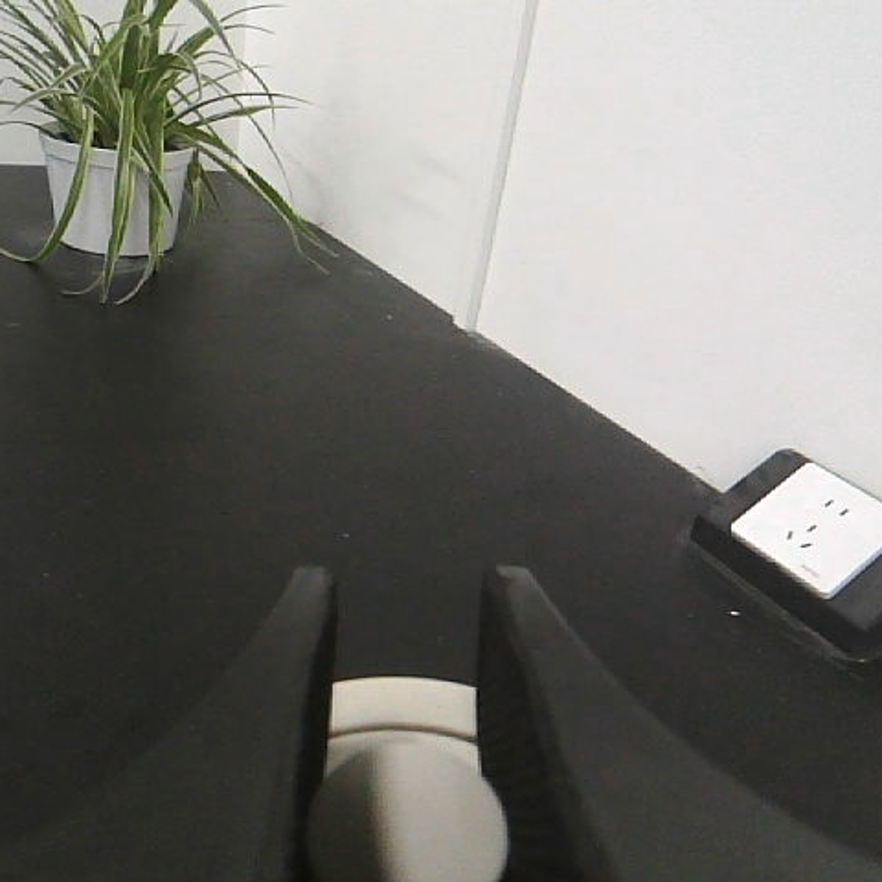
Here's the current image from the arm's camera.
Width-wise, the socket at (x=822, y=528) comes in at 85 mm.
From the look of it, the socket at (x=822, y=528) is 658 mm from the camera.
